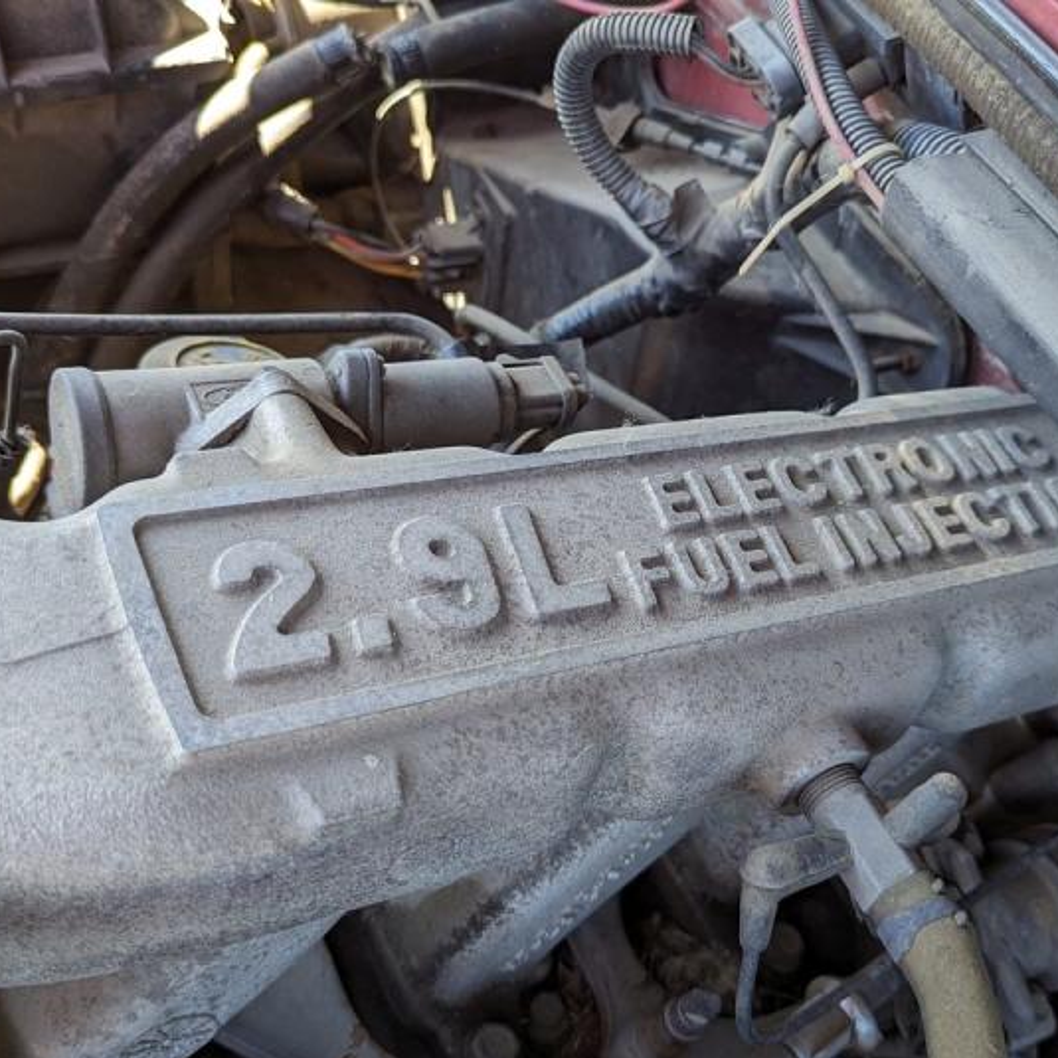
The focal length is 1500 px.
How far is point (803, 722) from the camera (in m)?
0.428
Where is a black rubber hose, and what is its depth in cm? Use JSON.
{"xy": [218, 327], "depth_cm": 57.2}
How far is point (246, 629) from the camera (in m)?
0.383
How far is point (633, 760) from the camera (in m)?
0.411
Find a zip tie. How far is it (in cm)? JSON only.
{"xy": [817, 198], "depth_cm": 57.1}
